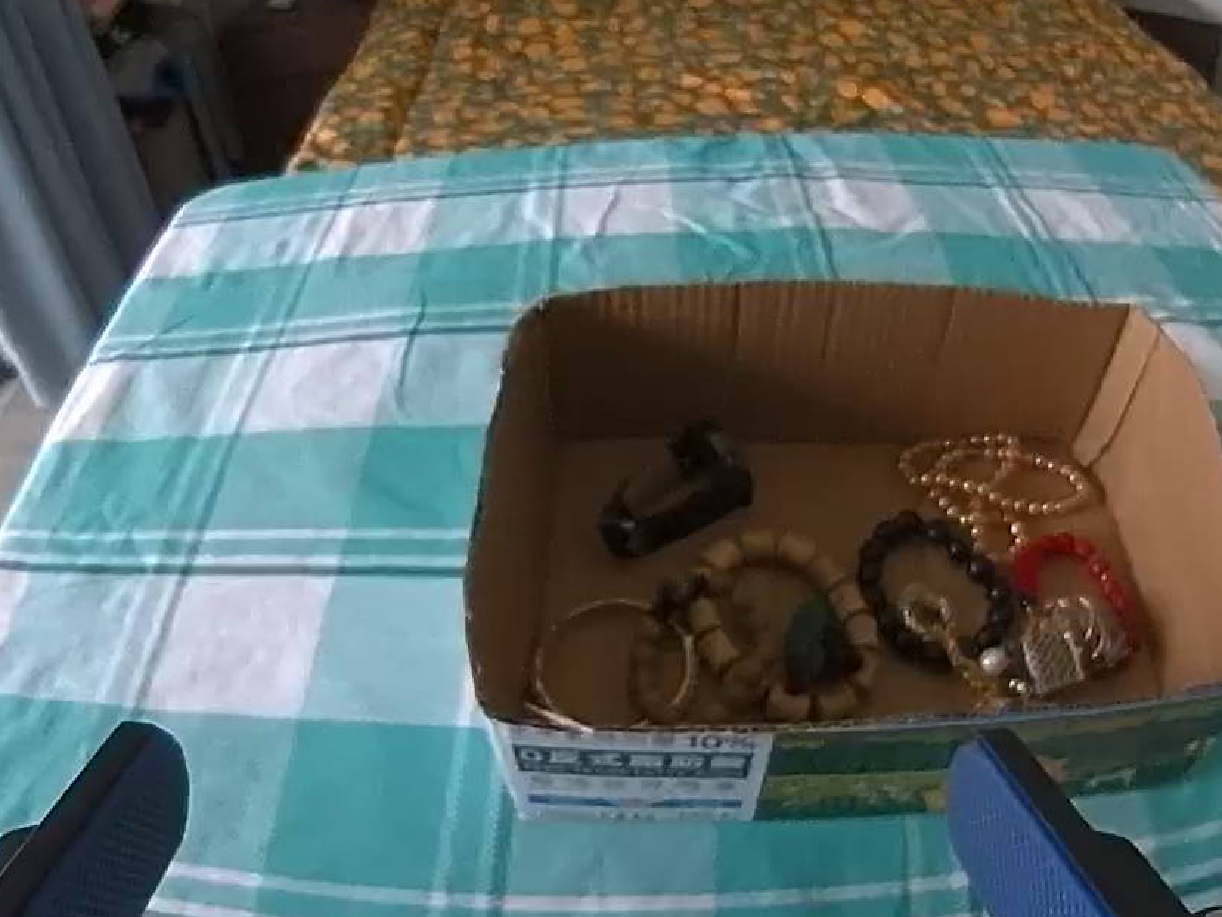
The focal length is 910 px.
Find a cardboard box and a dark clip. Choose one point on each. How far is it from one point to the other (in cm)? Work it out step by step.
Cardboard box: at (819, 380), depth: about 41.5 cm
Dark clip: at (697, 486), depth: about 38.9 cm
Difference across the image: about 8.0 cm
Depth difference = 41.5 - 38.9 = 2.6 cm
Total distance = sqrt(difference across the image^2 + depth difference^2) = sqrt(8.0^2 + 2.6^2) = 8.4 cm
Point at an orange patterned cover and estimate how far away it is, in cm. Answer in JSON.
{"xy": [557, 12], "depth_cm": 171.7}
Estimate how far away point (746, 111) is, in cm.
136.9
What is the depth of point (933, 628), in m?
0.35
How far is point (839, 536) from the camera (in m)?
0.40
